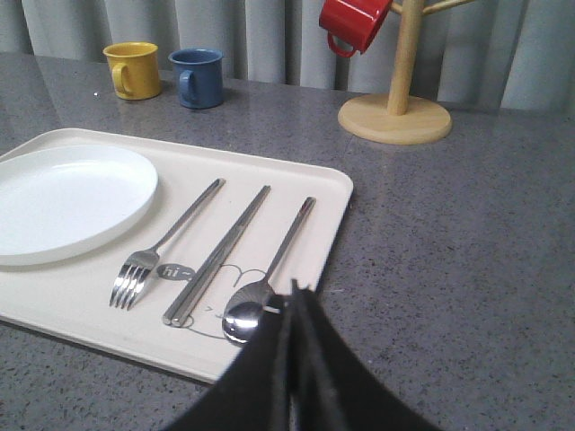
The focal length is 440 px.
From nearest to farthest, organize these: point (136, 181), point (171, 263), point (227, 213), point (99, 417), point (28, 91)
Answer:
point (99, 417)
point (171, 263)
point (227, 213)
point (136, 181)
point (28, 91)

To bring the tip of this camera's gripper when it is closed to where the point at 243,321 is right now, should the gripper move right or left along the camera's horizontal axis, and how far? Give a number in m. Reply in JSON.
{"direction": "left", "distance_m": 0.031}

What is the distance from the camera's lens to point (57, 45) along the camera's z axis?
0.825 metres

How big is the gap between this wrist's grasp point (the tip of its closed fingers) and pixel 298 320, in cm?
2.2

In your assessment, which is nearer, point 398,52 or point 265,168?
point 265,168

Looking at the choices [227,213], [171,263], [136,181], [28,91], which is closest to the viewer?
[171,263]

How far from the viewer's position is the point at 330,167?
19.46 inches

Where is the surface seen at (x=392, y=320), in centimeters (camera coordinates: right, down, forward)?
(7.6, 8.1, 31.2)

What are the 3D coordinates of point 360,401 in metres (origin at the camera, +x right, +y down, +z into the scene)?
(0.011, 0.030, 0.067)

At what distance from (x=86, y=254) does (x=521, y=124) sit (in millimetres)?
552

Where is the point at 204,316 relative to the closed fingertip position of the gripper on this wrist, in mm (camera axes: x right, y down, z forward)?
(-60, 47, 197)

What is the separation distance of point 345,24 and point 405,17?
0.227 ft

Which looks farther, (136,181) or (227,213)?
(136,181)

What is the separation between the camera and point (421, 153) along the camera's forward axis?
20.69 inches

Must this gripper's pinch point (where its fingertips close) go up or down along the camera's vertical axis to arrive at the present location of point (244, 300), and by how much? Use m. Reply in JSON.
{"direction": "down", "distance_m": 0.035}

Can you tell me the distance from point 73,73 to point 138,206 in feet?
1.602

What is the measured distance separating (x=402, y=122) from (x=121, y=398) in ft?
1.477

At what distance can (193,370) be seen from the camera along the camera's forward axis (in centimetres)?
27.0

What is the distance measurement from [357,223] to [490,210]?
0.431 feet

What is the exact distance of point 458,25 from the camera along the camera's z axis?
0.610m

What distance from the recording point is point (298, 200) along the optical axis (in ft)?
1.430

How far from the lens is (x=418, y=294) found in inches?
13.09

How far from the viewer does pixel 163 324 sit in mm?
308

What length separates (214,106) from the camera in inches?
25.25

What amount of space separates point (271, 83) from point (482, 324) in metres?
0.530

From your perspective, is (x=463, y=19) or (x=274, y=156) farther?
(x=463, y=19)

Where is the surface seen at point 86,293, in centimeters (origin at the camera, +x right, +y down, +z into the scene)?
(-14.7, 6.5, 33.1)
